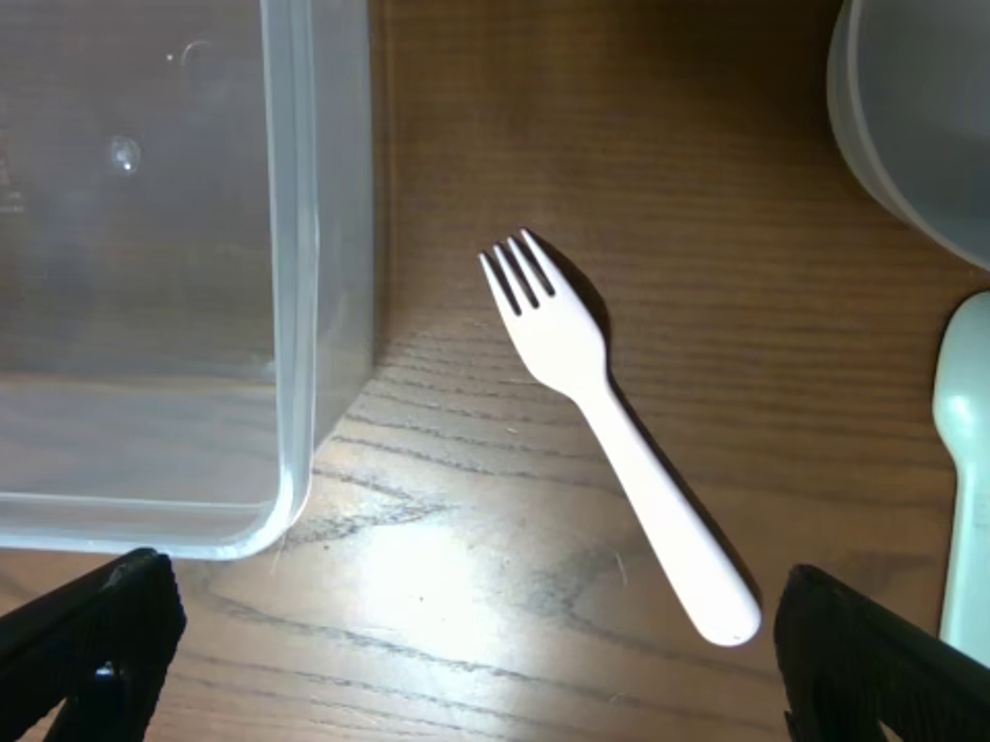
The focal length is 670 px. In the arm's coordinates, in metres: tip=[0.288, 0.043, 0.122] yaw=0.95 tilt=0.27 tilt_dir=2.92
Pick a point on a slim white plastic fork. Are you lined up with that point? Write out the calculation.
Slim white plastic fork: pixel (553, 330)
Where the gripper would land: (513, 399)
Gap right in the image ~ 0.012 m
Gap up in the image ~ 0.025 m
Image right, in the arm's axes = (cos(yaw), sin(yaw)) = (cos(0.95), sin(0.95)) = (0.582, 0.813)
Image up, in the arm's axes = (-sin(yaw), cos(yaw)) = (-0.813, 0.582)
Move = gap right * image right + gap up * image up = 0.012 * (0.582, 0.813) + 0.025 * (-0.813, 0.582) = (-0.013, 0.024) m
Goal = tip + move = (0.288, 0.043) + (-0.013, 0.024) = (0.275, 0.067) m
Distance to move = sqrt((-0.013)**2 + 0.024**2) = 0.027 m
Lined up (within 0.02 m)? 0.027 >= 0.02, so no
